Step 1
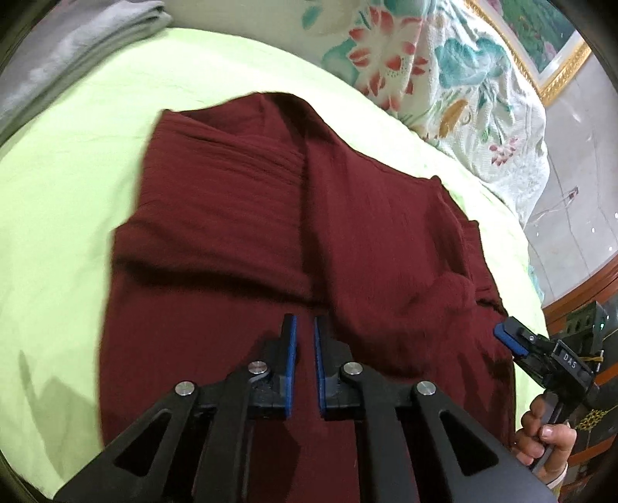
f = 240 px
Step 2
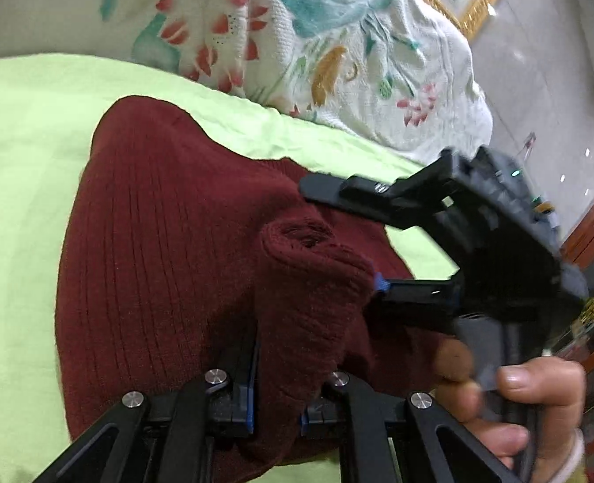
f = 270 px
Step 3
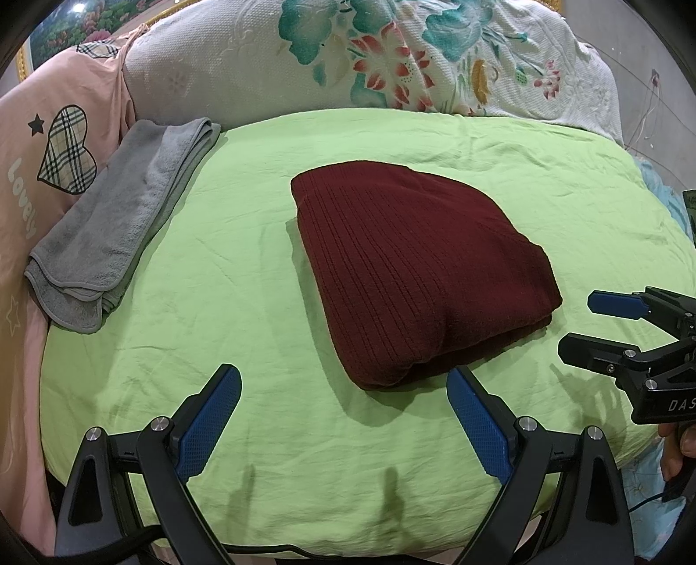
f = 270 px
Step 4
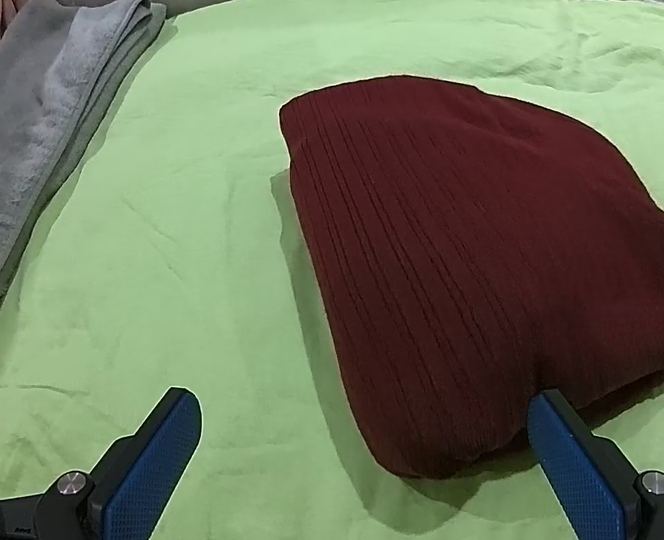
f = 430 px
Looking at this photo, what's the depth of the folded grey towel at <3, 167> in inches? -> approx. 13.0 inches
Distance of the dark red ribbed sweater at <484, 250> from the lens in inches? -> approx. 7.0 inches
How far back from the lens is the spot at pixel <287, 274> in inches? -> approx. 10.8 inches
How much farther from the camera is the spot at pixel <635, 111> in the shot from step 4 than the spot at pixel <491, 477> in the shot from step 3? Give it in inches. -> 7.5 inches
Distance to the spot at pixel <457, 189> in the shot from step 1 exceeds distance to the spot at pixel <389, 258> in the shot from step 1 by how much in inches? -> approx. 8.2 inches
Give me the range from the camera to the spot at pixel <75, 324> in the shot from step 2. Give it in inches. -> approx. 3.4 inches
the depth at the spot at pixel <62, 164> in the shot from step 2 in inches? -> approx. 6.3 inches
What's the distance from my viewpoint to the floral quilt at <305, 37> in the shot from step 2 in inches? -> approx. 13.8 inches
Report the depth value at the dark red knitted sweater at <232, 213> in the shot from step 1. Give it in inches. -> approx. 5.6 inches
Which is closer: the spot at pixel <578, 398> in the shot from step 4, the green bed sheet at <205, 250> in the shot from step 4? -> the spot at pixel <578, 398> in the shot from step 4
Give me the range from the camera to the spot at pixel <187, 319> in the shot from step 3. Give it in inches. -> approx. 10.1 inches
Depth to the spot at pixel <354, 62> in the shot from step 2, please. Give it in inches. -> approx. 16.1 inches
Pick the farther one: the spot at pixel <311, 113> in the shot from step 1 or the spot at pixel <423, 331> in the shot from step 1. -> the spot at pixel <311, 113> in the shot from step 1
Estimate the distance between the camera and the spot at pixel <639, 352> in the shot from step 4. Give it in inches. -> approx. 6.6 inches
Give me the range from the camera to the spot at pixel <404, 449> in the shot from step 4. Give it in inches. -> approx. 6.0 inches
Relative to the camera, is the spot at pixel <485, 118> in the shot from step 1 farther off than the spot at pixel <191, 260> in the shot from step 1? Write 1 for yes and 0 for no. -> 1
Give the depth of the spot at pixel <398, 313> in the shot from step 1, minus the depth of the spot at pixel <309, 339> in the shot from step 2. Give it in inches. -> 3.1 inches
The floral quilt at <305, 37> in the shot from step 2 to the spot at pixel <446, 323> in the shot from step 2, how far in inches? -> approx. 17.2 inches
